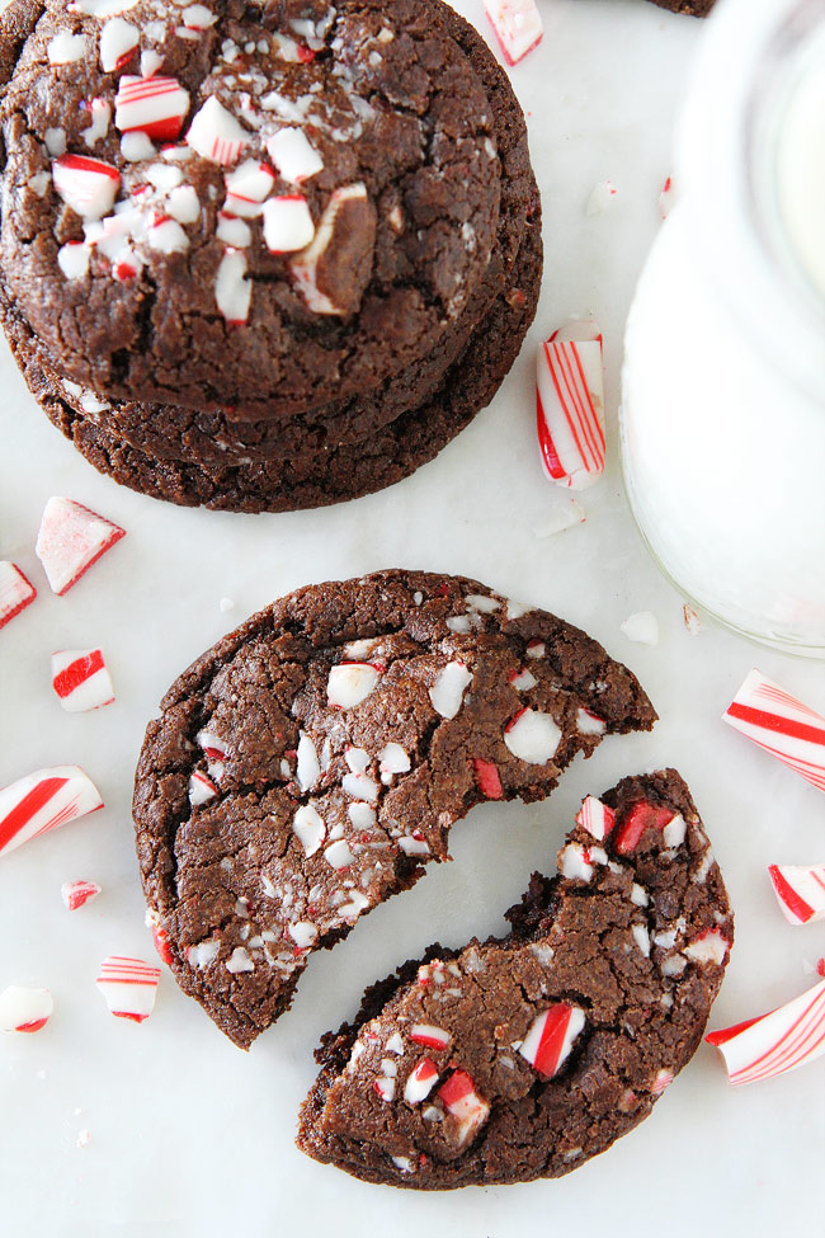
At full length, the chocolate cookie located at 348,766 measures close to 6.7 centimetres.
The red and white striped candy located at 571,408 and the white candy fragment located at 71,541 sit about 7.3 centimetres from each other.
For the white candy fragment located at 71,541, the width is 1.3 centimetres.
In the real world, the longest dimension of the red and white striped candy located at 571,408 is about 2.3 centimetres.
